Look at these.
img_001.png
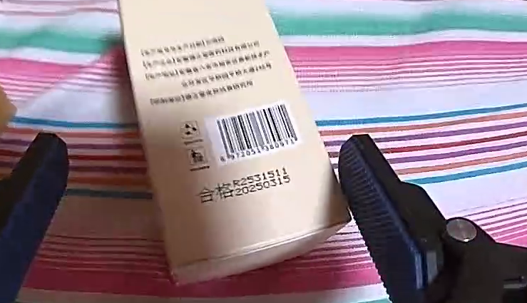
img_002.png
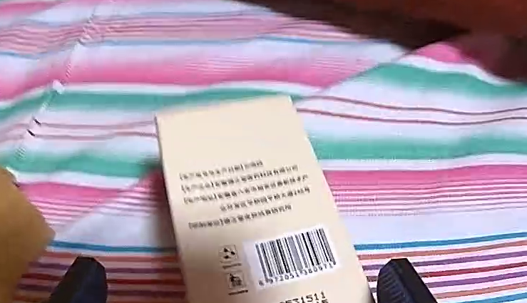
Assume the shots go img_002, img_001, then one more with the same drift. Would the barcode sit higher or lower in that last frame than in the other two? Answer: Higher
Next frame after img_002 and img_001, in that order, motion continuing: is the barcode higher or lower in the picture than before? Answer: Higher
